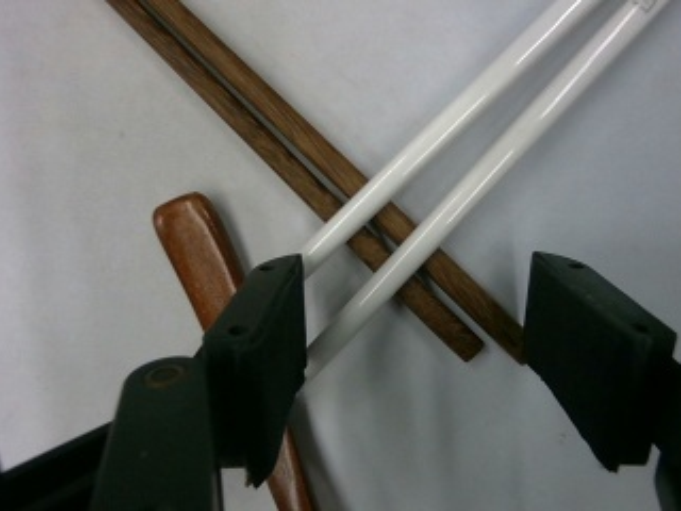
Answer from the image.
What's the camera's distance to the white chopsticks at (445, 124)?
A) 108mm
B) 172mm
A) 108mm
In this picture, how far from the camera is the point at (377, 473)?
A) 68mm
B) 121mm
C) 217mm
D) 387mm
B) 121mm
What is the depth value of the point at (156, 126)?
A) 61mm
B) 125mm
B) 125mm
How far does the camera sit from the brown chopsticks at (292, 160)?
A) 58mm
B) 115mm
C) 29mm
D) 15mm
B) 115mm
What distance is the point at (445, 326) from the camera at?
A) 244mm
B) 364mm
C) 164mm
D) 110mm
D) 110mm
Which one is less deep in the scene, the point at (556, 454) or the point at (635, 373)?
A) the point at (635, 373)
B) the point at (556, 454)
A) the point at (635, 373)
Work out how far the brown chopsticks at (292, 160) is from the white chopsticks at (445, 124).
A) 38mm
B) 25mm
A) 38mm
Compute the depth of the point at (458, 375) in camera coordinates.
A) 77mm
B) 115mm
B) 115mm
